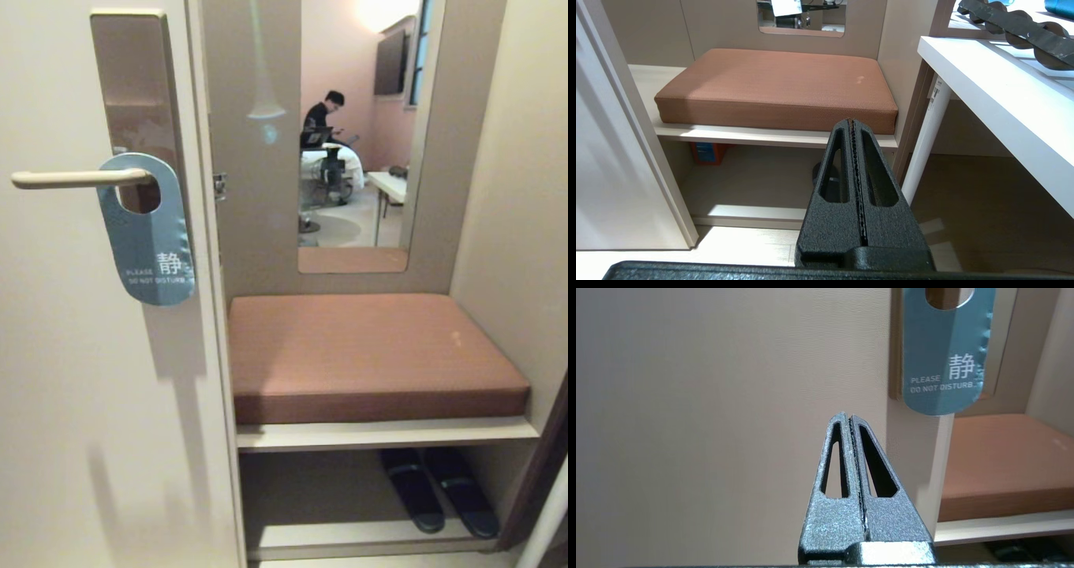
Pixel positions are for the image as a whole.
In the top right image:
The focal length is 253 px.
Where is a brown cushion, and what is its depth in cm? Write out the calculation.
Position in the image: (778, 87)
Edge pixels: (666, 84), (892, 96)
Span in pixels = √((892 − 666)² + (96 − 84)²) = 226 px
Actual span ≈ 65.5 cm
Depth = focal length × actual span / span in pixels = 253 × 65.5 / 226 = 73.3 cm
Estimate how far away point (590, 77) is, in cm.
49.8
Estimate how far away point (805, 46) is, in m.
1.026
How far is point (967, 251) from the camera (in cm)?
90.7
